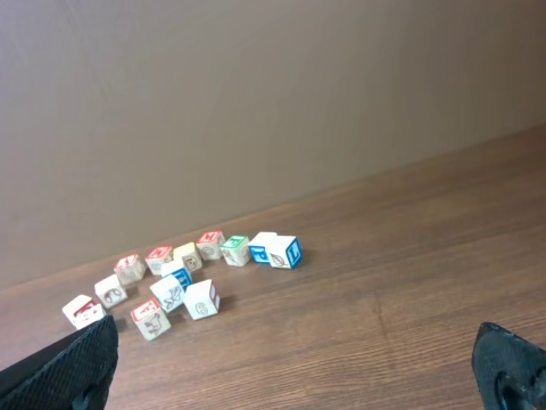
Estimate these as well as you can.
The camera is separated from the point at (193, 195) by 63 cm.
The camera is separated from the point at (289, 121) by 58 cm.
The camera is separated from the point at (283, 38) by 53 cm.
The camera is separated from the point at (361, 132) by 59 cm.
